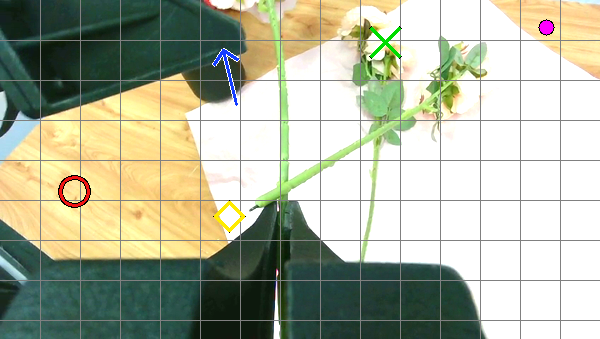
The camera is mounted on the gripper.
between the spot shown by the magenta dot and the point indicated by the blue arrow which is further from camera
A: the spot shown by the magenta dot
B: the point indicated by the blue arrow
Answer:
A
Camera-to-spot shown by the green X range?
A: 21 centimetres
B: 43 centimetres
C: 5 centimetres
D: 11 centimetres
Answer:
B
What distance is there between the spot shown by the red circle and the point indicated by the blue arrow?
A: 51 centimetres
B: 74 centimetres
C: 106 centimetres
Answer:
A
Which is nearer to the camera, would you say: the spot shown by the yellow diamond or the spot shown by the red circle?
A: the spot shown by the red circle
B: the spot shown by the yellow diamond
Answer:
B
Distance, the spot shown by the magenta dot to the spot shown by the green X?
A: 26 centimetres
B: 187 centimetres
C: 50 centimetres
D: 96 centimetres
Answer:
A
